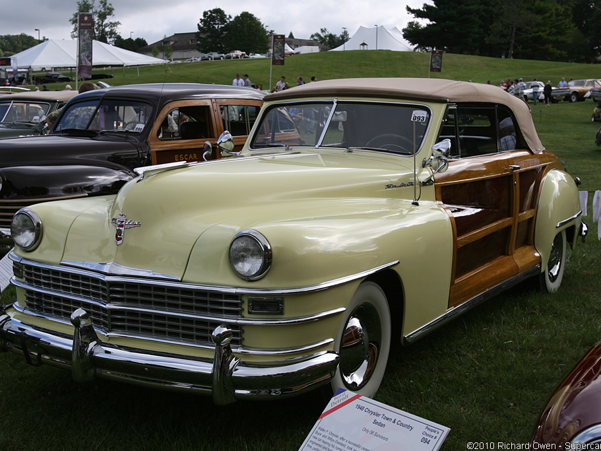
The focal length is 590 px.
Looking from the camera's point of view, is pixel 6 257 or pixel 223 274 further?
pixel 6 257

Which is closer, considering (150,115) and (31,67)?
(150,115)

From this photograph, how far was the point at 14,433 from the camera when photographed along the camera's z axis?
284 centimetres

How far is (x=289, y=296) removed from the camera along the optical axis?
8.18 ft

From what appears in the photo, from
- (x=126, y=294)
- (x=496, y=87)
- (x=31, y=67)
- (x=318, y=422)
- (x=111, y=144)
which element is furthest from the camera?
(x=31, y=67)

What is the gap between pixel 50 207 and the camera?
3.29 meters

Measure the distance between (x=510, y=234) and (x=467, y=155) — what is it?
741 millimetres

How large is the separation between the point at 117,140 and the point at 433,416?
4.66 meters

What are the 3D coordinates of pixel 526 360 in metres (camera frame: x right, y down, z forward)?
(1.39, 0.83, 3.66)

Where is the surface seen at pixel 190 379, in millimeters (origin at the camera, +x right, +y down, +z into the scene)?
(-464, 648, 2475)

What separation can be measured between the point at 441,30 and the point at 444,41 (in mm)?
1223

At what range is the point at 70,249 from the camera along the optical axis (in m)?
2.98

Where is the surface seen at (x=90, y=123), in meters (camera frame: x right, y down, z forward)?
(-2.43, -1.18, 6.75)

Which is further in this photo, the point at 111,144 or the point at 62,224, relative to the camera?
the point at 111,144

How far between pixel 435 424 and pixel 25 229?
7.66 ft

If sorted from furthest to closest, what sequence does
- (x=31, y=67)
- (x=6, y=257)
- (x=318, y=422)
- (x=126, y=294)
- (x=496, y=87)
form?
(x=31, y=67) → (x=496, y=87) → (x=6, y=257) → (x=126, y=294) → (x=318, y=422)

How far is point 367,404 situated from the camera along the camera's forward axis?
230 cm

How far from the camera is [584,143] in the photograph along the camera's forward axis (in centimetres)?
1769

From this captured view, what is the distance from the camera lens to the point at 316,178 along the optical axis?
3.33m

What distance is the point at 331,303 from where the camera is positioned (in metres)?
2.60

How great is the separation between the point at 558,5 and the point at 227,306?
74.6 m

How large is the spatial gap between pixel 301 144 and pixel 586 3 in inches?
3407

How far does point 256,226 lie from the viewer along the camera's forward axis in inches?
103
